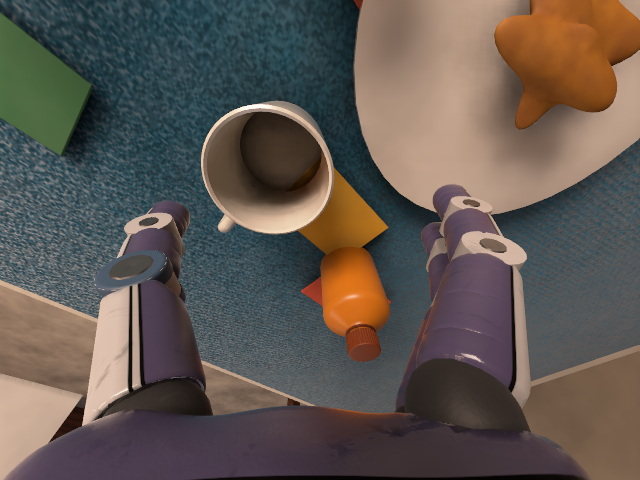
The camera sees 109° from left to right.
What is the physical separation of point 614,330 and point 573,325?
10.7cm

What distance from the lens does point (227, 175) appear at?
0.21 meters

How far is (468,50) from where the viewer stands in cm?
19.0

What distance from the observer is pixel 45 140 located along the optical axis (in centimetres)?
23.0

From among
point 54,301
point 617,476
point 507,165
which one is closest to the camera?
point 507,165

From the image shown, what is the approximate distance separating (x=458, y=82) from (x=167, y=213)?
0.25m

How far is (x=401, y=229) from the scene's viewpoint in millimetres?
318

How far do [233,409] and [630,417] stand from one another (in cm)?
325.6

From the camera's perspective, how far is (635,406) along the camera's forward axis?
61.98 inches

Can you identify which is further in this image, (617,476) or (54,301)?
(617,476)

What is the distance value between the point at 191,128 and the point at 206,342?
1.288ft

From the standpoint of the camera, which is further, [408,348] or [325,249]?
[408,348]

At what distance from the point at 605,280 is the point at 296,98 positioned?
0.58 m

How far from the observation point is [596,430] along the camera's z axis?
1.62m

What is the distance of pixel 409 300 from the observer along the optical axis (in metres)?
0.40

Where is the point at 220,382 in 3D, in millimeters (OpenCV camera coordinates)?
(-928, 1329, 2122)

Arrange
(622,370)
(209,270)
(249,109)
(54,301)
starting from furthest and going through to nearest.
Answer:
(622,370), (54,301), (209,270), (249,109)

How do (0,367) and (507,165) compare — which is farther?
(0,367)

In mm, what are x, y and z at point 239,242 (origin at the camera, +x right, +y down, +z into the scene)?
(-113, 4, 320)

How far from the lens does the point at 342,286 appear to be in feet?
0.86

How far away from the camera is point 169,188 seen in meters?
0.27

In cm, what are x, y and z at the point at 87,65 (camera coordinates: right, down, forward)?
(-21.1, -15.8, 20.7)

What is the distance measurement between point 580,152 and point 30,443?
3.46 metres
